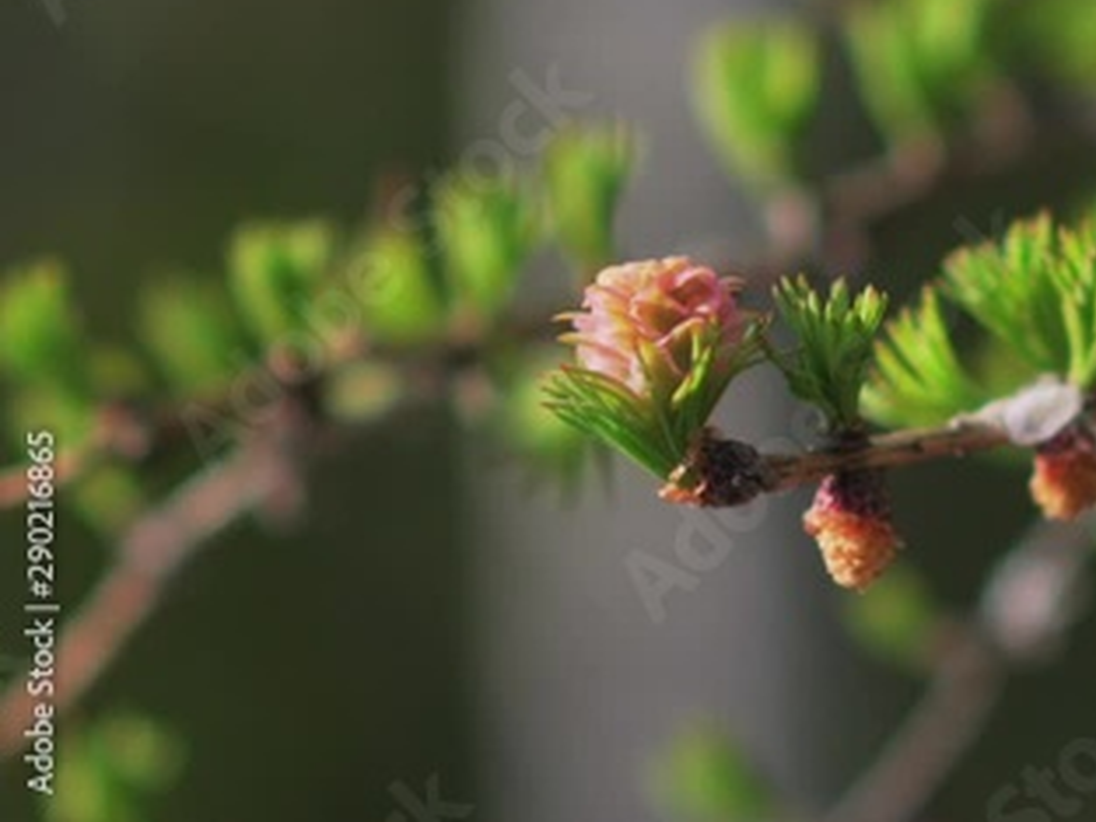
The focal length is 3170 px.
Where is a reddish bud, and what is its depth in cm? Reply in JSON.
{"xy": [852, 529], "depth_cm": 19.5}
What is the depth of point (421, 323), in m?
0.269
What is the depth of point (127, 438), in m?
0.272
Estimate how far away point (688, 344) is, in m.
0.191
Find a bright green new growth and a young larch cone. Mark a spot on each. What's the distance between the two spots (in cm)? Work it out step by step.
Bright green new growth: pixel (1059, 292), depth ≈ 20.0 cm
Young larch cone: pixel (660, 323), depth ≈ 19.1 cm
Difference in the image plane ≈ 2.5 cm
Depth difference = 20.0 − 19.1 = 0.9 cm
Distance = √(difference in the image plane² + depth difference²) = √(2.5² + 0.9²) = 2.7 cm
